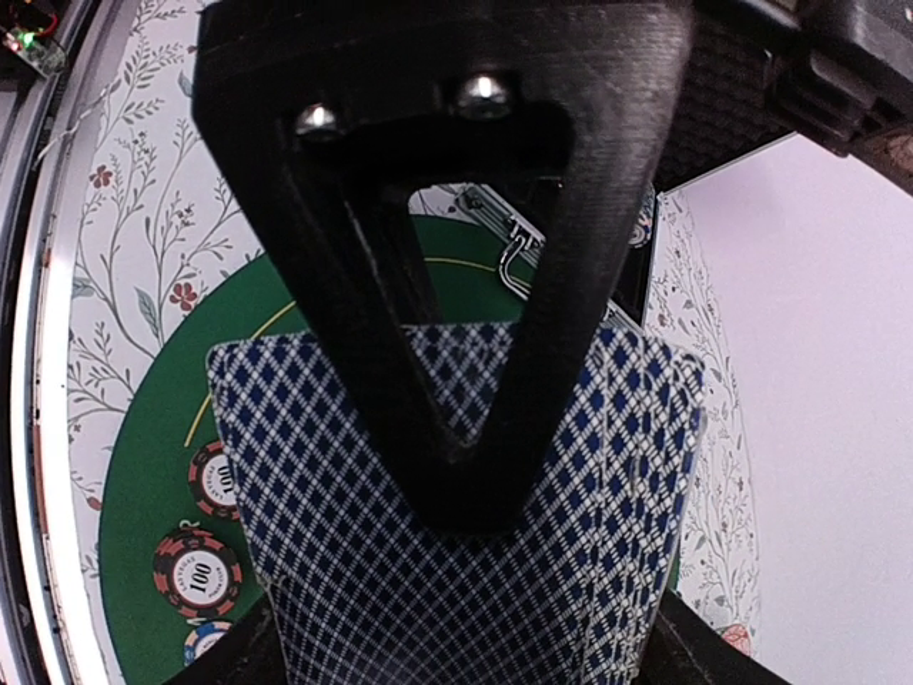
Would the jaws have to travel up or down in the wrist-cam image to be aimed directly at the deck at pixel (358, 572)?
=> up
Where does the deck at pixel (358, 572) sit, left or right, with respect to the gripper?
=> left
